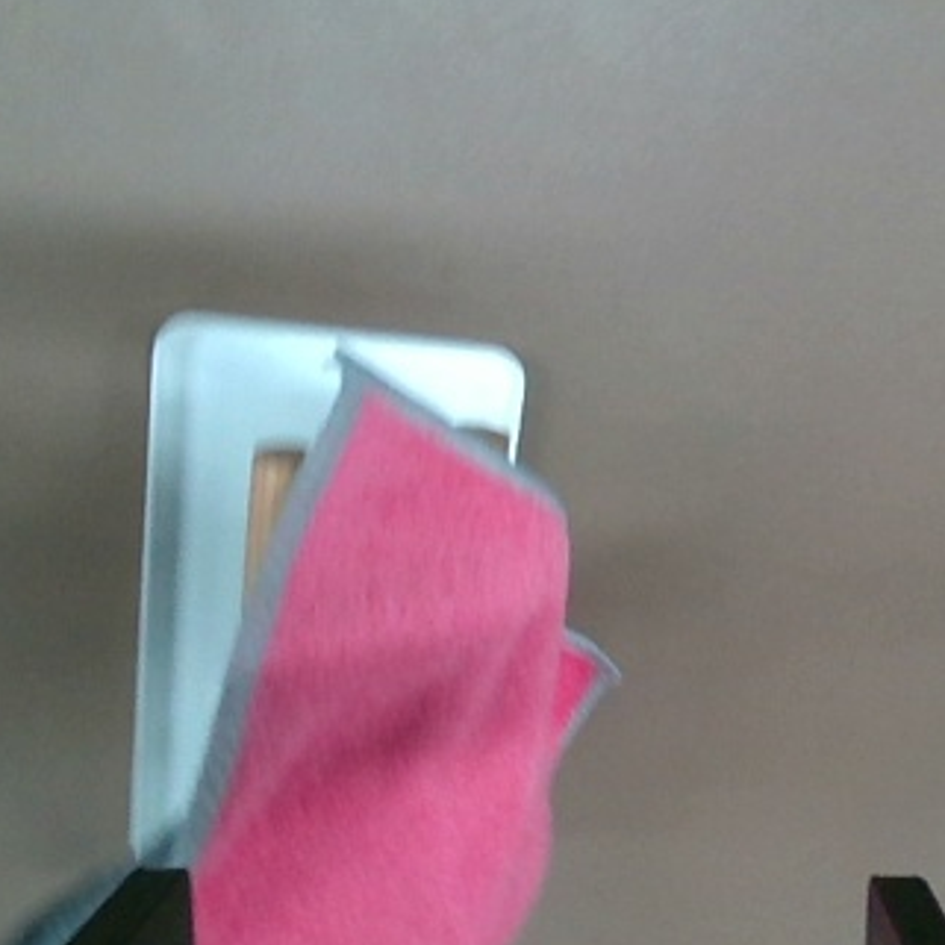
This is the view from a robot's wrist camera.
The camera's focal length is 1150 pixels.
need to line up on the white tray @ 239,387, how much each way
left by 9.4 centimetres, then up by 7.0 centimetres
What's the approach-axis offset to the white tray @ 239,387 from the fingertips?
16.6 centimetres
